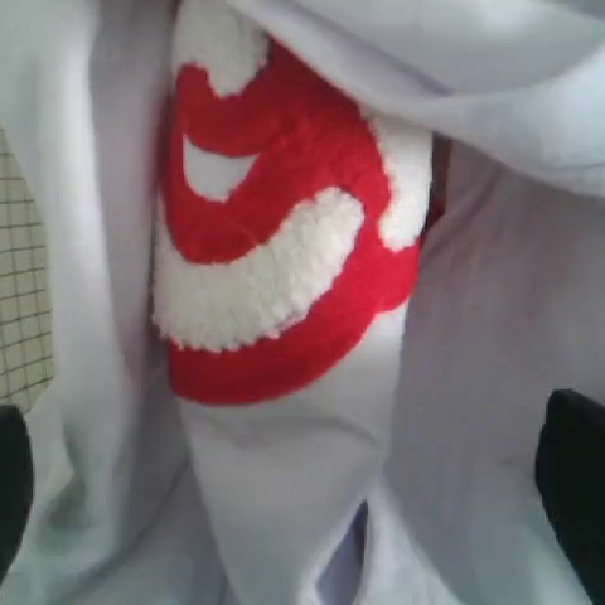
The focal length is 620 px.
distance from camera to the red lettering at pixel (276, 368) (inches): 4.4
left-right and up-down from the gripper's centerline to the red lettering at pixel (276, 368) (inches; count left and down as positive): (0.0, -0.7)
